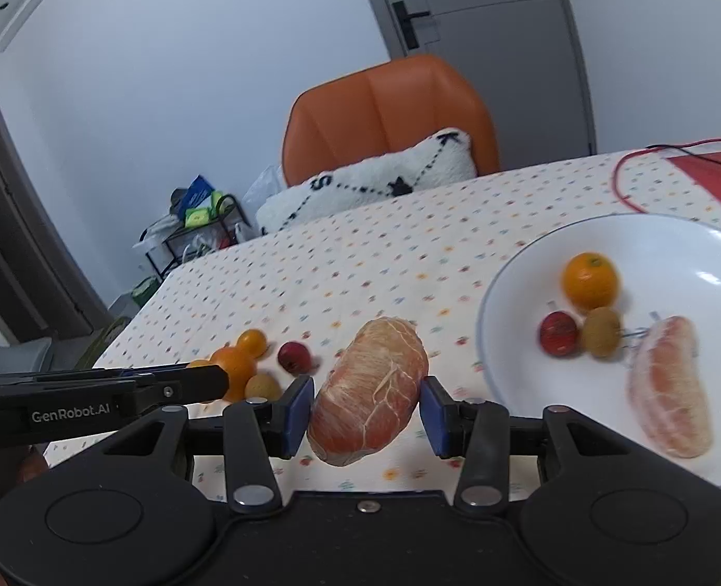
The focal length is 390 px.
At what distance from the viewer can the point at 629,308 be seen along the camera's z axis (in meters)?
0.20

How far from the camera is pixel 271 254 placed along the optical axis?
0.47 m

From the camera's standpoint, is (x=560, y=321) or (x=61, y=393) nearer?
(x=61, y=393)

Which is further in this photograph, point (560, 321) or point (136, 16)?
point (136, 16)

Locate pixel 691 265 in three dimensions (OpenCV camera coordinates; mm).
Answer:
(220, -18, 189)

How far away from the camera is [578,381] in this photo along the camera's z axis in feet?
0.60

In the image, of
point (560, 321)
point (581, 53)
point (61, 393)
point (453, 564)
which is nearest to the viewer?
point (453, 564)

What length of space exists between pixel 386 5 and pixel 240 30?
0.69 m

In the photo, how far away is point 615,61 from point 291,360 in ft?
5.19

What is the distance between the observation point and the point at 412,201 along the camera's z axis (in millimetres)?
460

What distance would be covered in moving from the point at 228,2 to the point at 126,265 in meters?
1.84

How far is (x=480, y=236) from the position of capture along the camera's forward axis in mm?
343

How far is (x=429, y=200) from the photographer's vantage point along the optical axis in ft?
1.47

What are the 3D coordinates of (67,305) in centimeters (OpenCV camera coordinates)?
(-224.1, 10.0, 234.8)

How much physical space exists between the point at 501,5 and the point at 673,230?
165.2cm

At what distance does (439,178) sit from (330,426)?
703 millimetres

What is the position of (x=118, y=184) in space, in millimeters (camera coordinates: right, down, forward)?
(-1500, -668, 2005)

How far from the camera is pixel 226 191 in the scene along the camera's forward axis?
78.01 inches

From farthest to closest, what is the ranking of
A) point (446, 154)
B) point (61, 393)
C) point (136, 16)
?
point (136, 16) > point (446, 154) > point (61, 393)

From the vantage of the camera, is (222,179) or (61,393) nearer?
(61,393)

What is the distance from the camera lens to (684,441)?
0.379 ft

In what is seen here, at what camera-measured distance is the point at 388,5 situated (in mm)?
1342

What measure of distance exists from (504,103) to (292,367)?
1713mm
